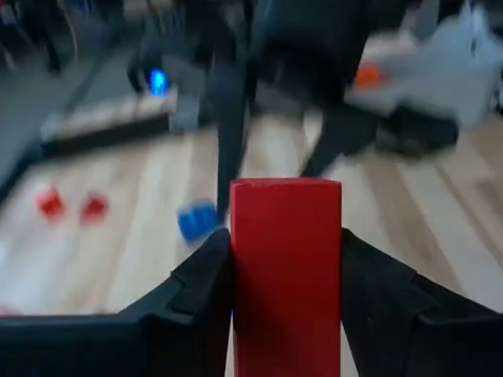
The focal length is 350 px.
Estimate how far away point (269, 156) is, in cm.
47.7
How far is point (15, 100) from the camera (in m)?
3.927
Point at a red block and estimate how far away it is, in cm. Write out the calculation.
Pixel: (284, 209)
Edges: (236, 277), (340, 277)
Apparent span = 340 - 236 = 104 px
Real span ≈ 2.7 cm
Depth = focal length * real span / apparent span = 350 * 2.7 / 104 = 9.1 cm
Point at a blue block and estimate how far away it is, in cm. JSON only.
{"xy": [197, 220], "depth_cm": 38.4}
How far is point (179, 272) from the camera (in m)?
0.075
